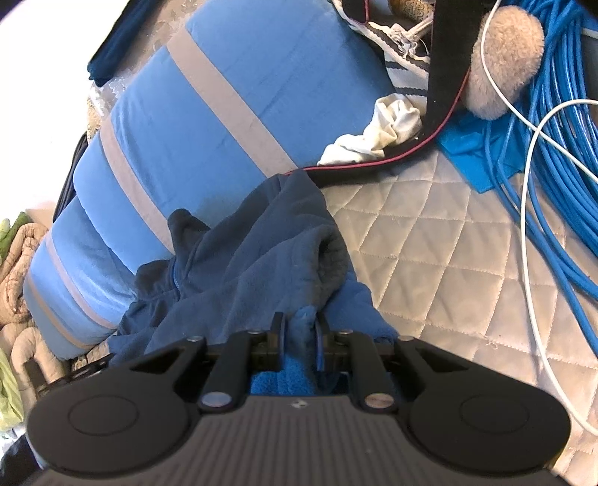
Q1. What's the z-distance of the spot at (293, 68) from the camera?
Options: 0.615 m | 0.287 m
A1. 0.287 m

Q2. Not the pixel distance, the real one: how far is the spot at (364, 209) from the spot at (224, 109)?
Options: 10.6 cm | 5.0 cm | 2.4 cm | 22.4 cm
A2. 22.4 cm

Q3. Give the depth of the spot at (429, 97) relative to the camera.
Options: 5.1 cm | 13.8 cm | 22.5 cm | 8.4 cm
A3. 22.5 cm

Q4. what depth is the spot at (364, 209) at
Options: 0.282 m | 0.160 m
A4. 0.282 m

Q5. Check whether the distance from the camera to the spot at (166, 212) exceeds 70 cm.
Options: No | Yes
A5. No

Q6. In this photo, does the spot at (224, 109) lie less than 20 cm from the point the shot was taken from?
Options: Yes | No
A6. No

